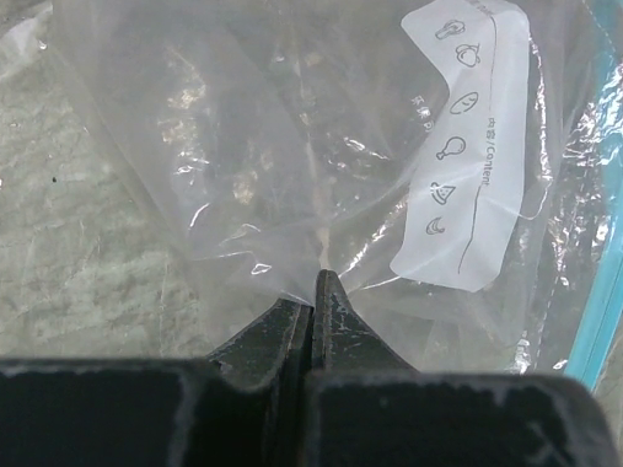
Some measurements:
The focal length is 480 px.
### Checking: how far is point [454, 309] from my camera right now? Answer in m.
Roughly 0.240 metres.

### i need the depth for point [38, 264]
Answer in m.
That's 0.188 metres.

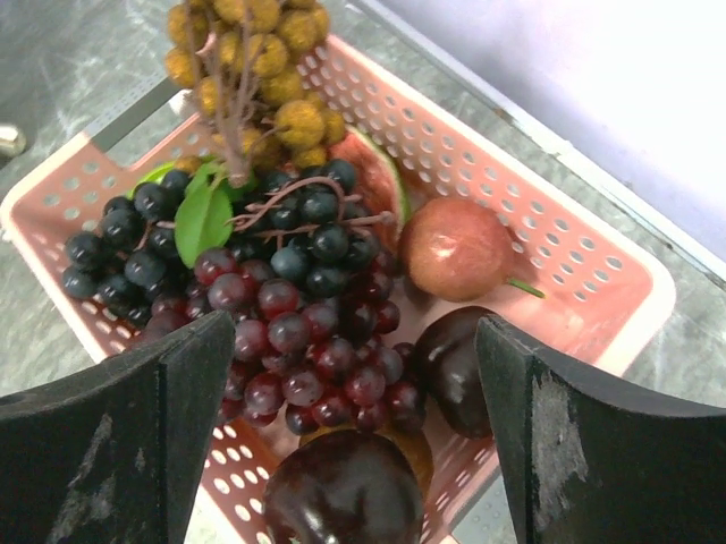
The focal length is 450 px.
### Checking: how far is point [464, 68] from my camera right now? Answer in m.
Roughly 0.364 metres.

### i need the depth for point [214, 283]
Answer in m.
That's 0.191 metres.

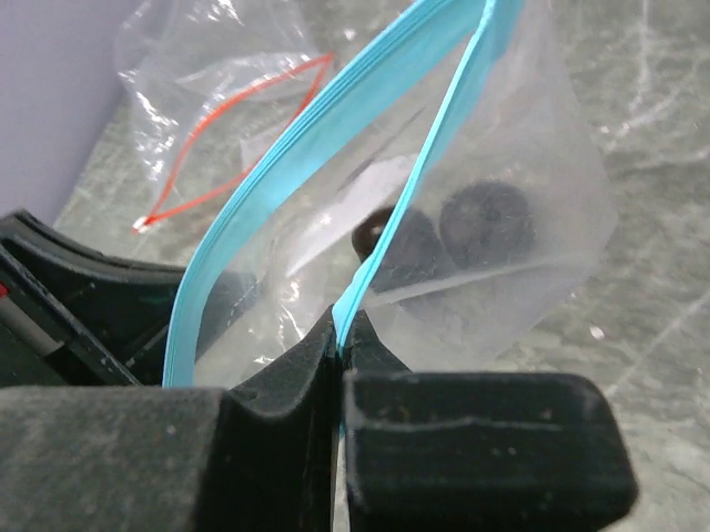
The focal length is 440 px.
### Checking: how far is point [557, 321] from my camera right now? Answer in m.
Roughly 0.286 metres.

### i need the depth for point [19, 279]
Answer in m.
That's 0.165 metres.

